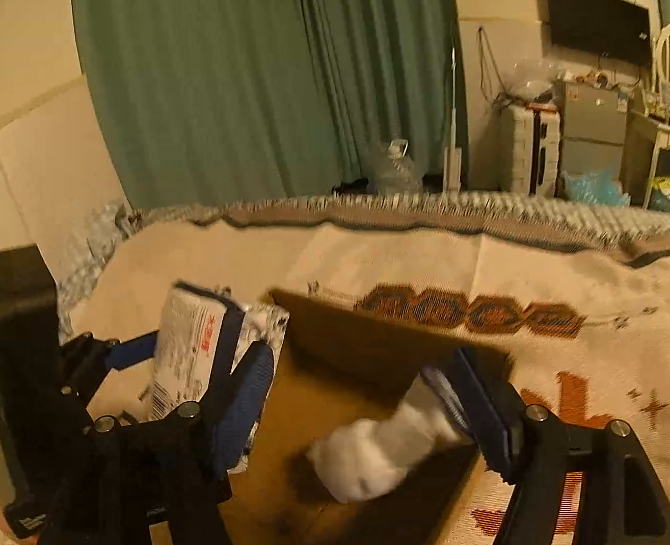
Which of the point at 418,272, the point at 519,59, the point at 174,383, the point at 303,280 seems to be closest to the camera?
the point at 174,383

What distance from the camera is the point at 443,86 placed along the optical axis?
163.7 centimetres

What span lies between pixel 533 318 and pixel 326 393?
226 mm

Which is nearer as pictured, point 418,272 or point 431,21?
point 418,272

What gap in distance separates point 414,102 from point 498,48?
670 mm

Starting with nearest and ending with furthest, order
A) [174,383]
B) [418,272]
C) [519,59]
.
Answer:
[174,383] < [418,272] < [519,59]

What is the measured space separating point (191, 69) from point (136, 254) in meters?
0.89

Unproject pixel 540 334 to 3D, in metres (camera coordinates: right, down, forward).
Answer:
(0.197, 0.062, 0.254)

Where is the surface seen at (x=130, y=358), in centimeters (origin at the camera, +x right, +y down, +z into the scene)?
(-14.3, 6.0, 17.9)

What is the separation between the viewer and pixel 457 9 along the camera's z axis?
125.4 cm

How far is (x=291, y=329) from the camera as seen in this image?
0.998 feet

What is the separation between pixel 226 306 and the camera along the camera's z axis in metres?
0.17

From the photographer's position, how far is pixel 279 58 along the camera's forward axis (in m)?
1.39

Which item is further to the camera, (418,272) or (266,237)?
(266,237)

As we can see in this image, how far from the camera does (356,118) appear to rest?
6.433ft

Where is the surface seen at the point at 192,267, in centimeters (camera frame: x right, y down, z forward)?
(-24.3, -0.7, 49.5)

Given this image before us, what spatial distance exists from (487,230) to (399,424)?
12.66 inches

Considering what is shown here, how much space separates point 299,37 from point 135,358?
1.98m

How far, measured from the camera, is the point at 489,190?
6.094 ft

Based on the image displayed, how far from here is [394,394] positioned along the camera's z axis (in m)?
0.27

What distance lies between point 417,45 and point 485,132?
712mm

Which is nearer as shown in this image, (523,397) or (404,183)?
(523,397)

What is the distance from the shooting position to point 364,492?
176 mm
